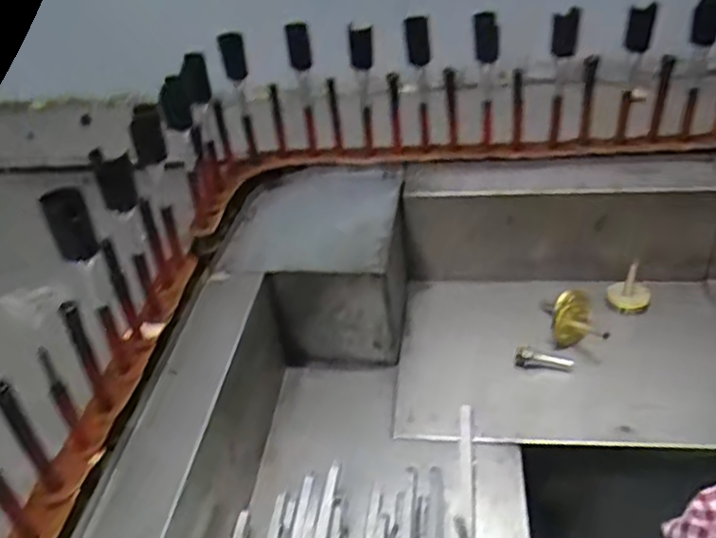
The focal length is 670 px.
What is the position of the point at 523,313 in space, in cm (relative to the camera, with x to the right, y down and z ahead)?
(29.1, 7.8, 118.2)

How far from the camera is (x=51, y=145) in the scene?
1433mm

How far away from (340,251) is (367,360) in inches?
10.04

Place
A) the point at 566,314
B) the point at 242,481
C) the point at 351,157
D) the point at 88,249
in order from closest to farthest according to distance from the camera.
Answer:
the point at 88,249 < the point at 242,481 < the point at 566,314 < the point at 351,157

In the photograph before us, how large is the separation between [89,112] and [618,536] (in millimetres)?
1289

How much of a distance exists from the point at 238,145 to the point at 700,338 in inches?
32.15

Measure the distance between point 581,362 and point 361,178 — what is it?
44.9cm

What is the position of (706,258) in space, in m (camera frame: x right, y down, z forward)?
(0.564, -0.018, 1.087)

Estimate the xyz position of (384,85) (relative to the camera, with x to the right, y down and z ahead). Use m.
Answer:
(0.042, -0.285, 1.043)

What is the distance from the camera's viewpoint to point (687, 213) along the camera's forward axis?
1045 millimetres

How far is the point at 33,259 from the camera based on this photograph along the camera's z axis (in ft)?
3.166

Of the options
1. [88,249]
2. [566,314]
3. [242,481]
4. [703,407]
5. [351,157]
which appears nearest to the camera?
[88,249]

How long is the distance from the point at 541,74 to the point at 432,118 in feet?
0.780

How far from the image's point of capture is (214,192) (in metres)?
1.039

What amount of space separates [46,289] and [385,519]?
58.7 cm

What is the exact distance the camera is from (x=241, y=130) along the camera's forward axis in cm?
109.7

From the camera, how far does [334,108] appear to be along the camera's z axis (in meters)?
1.078

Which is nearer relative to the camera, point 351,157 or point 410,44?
point 410,44

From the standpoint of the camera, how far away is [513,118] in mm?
1070

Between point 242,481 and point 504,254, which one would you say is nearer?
point 242,481

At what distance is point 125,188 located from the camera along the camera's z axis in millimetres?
748

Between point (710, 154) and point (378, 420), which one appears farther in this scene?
point (710, 154)

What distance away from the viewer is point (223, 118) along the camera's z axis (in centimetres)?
107.8
